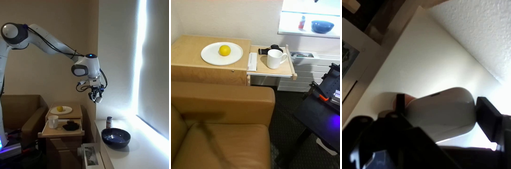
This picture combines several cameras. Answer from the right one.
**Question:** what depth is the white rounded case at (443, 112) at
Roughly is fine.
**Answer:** 6 inches

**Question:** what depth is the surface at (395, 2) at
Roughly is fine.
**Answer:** 29 inches

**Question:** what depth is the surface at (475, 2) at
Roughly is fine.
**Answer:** 13 inches

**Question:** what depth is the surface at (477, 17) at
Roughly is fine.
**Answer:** 14 inches

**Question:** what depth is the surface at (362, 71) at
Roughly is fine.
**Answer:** 21 inches

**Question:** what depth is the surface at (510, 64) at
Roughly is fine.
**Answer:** 18 inches

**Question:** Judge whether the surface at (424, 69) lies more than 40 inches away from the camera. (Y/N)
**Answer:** N

